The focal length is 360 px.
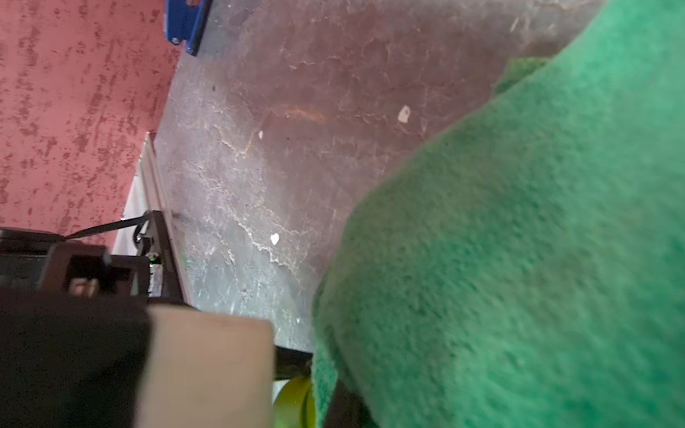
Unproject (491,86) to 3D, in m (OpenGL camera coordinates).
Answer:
(0.053, 0.042, -0.123)

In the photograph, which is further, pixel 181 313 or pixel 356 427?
pixel 356 427

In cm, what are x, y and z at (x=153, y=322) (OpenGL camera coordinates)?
(-2.4, -1.2, -4.9)

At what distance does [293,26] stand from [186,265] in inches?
9.00

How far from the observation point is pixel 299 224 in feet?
0.697

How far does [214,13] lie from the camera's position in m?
0.416

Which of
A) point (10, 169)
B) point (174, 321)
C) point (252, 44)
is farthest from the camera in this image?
point (10, 169)

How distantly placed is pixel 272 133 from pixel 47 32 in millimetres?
447

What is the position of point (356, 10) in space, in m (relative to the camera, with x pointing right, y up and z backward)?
(0.008, 0.105, -0.194)

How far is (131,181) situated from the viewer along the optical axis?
25.27 inches

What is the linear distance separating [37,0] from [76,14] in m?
0.040

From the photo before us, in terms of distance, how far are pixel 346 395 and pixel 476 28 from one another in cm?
12.4

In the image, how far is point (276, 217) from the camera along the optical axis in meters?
0.235

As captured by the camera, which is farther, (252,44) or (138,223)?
(138,223)

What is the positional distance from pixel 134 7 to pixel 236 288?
0.467 meters

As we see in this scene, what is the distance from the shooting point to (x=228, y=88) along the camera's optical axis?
13.41 inches

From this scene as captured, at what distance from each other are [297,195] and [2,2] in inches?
20.22

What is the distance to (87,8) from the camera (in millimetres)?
500

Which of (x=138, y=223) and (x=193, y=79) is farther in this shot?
(x=193, y=79)

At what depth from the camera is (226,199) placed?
0.999ft

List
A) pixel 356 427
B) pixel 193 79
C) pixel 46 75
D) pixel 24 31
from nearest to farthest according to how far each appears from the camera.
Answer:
pixel 356 427
pixel 193 79
pixel 24 31
pixel 46 75

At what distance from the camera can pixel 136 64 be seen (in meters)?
0.558

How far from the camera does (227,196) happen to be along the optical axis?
0.996 ft
